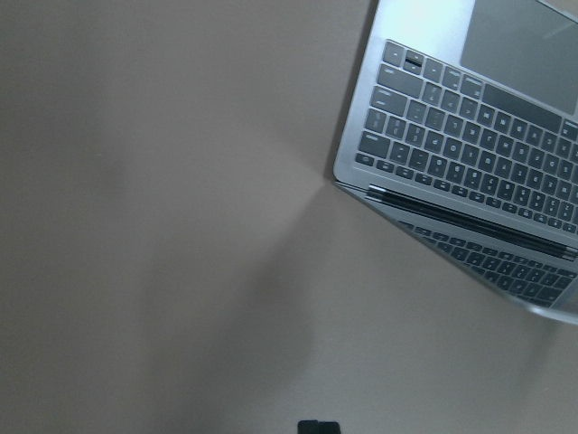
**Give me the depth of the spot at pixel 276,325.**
0.334 metres

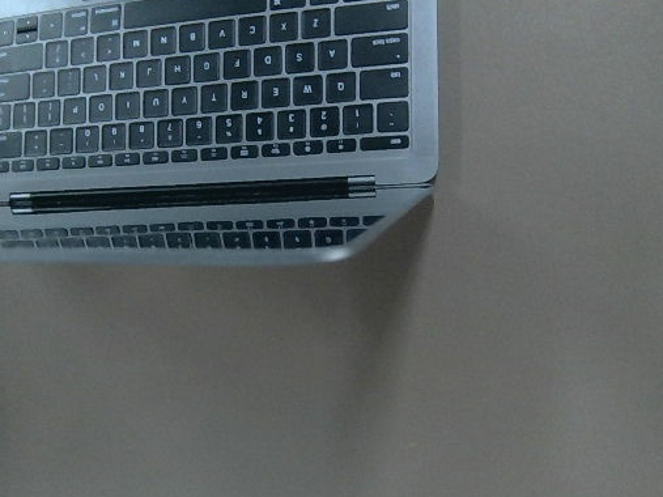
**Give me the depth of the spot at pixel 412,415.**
0.320 metres

